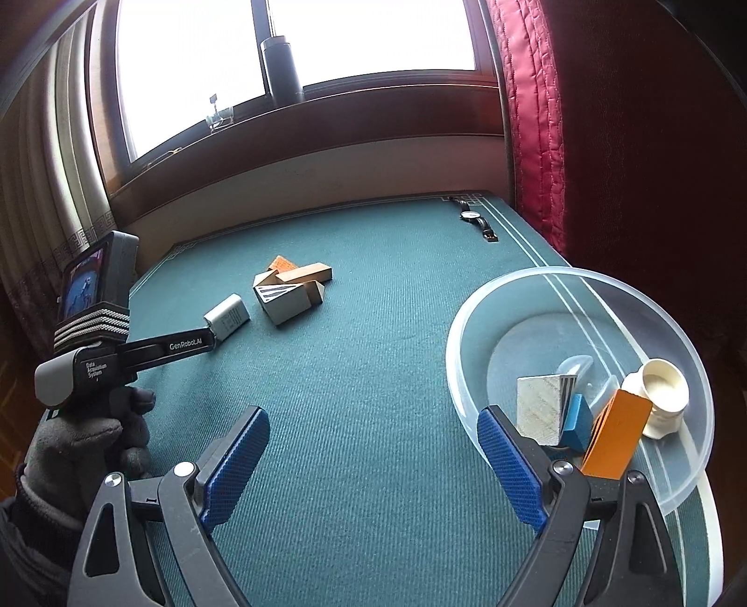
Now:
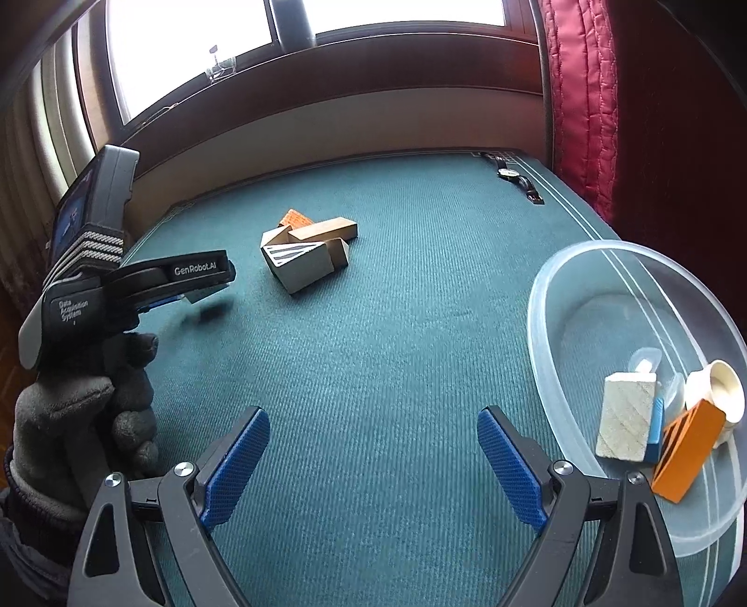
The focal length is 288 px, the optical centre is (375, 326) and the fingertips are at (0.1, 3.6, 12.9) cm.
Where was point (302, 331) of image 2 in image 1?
[283, 353]
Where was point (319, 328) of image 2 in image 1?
[296, 350]
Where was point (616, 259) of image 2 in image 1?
[559, 283]
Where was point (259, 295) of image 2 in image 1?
[251, 325]
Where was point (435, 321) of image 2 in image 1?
[386, 343]
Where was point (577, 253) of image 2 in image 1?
[514, 278]
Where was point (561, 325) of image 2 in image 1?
[491, 341]
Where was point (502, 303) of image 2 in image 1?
[442, 328]
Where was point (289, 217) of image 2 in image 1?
[277, 262]
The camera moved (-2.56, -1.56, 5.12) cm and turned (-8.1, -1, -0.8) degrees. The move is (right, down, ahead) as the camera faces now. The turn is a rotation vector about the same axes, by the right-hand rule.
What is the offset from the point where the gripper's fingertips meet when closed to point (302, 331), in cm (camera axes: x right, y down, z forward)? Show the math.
In image 1: (283, 353)
Lens distortion: small
Corrected for the turn = (283, 353) rotated by (8.1, 1, 0.8) degrees = (289, 311)
Shift in y = 311 - 331 = -20 px
Pixels from centre = 311 - 326 = -15 px
Depth = (focal length * move down - pixels from centre * move ahead) / shift = (288 * (-1.56) - (-15) * 5.12) / (-20) = (-449.28 - (-76.8)) / (-20) = -372.48 / (-20) = 18.6 cm
Right of the camera ≈ -4.9 cm
Down from the camera ≈ 0.3 cm
From the fingertips = (right, down, depth) - fingertips = (-4.9, 0.3, 18.6) - (0.1, 3.6, 12.9) = (-5.0, -3.3, 5.7) cm
If I closed now, would that point be between the fingertips? no
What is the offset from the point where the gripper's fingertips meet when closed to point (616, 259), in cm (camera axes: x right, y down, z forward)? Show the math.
In image 1: (559, 283)
Lens distortion: too large to triangulate
Depth by eye ≈ 16.3 cm
Right of the camera ≈ 19.0 cm
Down from the camera ≈ -5.3 cm
From the fingertips = (right, down, depth) - fingertips = (19.0, -5.3, 16.3) - (0.1, 3.6, 12.9) = (18.9, -8.9, 3.4) cm
If I closed now, would that point be between the fingertips? no
